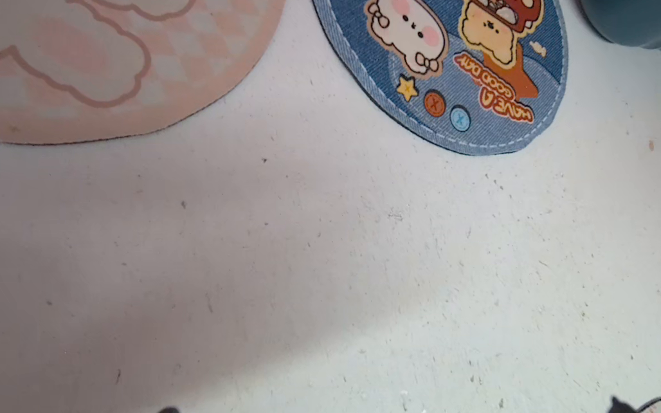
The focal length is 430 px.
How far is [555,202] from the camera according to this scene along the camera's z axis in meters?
0.244

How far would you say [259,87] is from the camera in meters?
0.196

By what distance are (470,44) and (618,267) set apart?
0.525ft

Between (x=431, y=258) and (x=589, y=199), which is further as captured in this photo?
(x=589, y=199)

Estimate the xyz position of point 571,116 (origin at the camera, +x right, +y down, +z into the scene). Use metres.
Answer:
(0.160, -0.056, 0.264)

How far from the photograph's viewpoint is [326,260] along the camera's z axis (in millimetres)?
190

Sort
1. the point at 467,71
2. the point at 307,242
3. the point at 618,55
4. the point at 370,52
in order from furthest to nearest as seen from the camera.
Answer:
the point at 618,55 → the point at 467,71 → the point at 370,52 → the point at 307,242

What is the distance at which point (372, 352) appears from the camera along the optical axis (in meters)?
0.189

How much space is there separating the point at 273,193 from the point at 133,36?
7.9 cm

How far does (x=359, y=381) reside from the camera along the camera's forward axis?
0.185 meters

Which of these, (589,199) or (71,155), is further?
(589,199)

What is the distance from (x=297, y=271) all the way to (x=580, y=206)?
0.182 metres

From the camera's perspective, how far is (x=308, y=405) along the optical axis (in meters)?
0.177

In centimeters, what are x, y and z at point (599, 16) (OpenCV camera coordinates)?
(18.8, -12.5, 27.4)

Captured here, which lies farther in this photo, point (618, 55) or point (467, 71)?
point (618, 55)

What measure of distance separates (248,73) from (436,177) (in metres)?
0.102

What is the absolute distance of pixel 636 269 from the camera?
256mm

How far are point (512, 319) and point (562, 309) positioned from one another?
3.8 centimetres

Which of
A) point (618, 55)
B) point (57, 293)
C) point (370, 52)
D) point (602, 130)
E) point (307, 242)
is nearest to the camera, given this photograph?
point (57, 293)

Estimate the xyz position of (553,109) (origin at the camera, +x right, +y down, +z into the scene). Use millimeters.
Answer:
(142, -58, 256)

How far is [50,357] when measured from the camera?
0.154 m

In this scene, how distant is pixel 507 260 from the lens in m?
0.223

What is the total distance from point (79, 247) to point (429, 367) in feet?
0.481
